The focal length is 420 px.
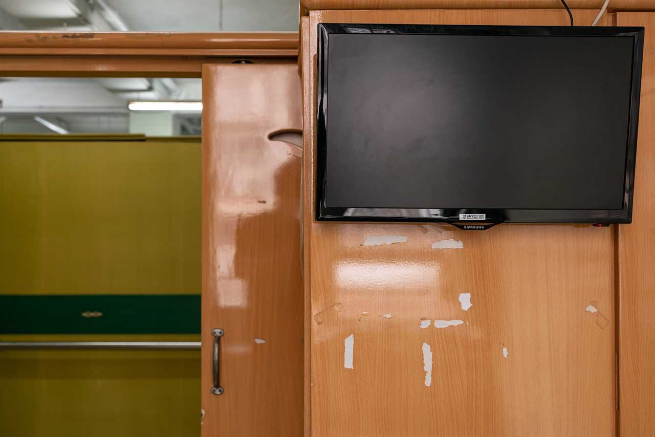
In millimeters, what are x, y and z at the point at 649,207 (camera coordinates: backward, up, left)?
(-1045, 27, -795)

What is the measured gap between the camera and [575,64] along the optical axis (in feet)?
3.18

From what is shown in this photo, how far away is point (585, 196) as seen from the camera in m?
0.98

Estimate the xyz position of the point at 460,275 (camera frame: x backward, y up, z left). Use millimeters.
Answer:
(-1044, -140, -329)

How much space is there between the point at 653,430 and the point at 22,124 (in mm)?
5783

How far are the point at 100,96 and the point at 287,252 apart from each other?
165 inches

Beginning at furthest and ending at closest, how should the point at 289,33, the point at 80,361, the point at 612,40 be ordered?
the point at 80,361 > the point at 289,33 > the point at 612,40

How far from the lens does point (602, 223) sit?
993 millimetres

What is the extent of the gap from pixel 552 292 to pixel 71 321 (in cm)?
262

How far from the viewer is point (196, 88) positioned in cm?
441

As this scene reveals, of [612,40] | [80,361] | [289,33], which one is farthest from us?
[80,361]

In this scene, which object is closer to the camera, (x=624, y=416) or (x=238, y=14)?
(x=624, y=416)

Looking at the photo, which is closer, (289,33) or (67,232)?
(289,33)

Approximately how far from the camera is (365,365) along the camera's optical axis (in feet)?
3.39

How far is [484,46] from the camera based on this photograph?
97 centimetres

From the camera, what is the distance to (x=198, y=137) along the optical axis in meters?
2.57

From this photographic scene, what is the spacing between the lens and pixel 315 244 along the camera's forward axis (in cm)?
104

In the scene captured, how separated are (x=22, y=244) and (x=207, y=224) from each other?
177 cm

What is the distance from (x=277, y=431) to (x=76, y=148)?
2.07 meters

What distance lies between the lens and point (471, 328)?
1.04 metres

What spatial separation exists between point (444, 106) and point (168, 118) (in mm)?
4347

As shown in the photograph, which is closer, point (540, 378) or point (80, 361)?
point (540, 378)

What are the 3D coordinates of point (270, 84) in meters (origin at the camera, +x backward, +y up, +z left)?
(-1.51, 0.48, 0.20)
